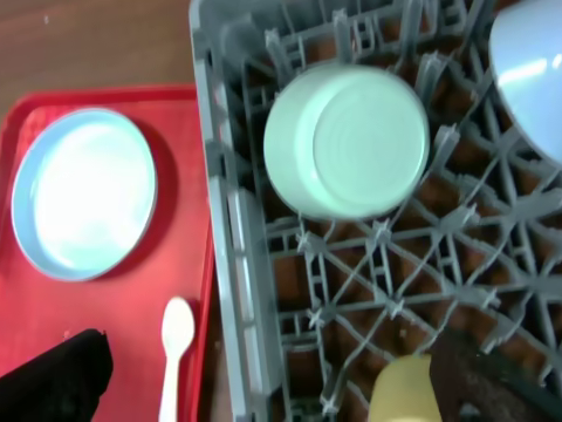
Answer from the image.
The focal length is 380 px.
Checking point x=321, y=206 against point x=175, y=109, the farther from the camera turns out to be point x=175, y=109.
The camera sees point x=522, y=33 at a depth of 22.6 cm.
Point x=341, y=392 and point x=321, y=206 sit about 13.1 cm from each other.
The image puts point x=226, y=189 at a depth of 29.7 cm.
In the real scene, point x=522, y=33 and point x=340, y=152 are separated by 12.5 cm, point to point.
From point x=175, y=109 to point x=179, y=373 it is 26.8 cm.
